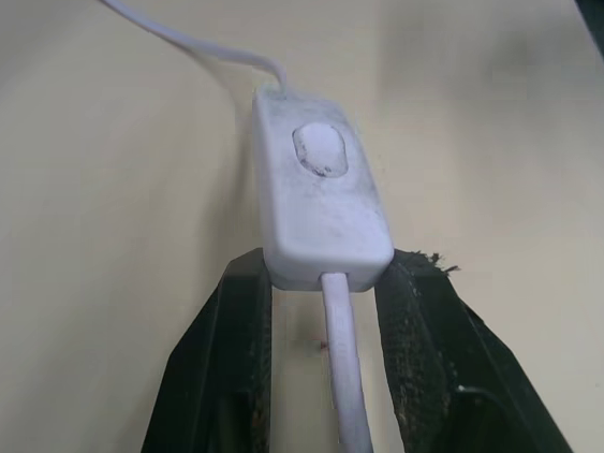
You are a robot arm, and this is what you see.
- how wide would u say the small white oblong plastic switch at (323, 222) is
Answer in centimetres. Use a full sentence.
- The small white oblong plastic switch at (323, 222) has a width of 2.7 cm.
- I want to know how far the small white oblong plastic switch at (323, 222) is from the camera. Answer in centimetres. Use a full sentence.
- The range from the camera to the small white oblong plastic switch at (323, 222) is 9.0 cm.
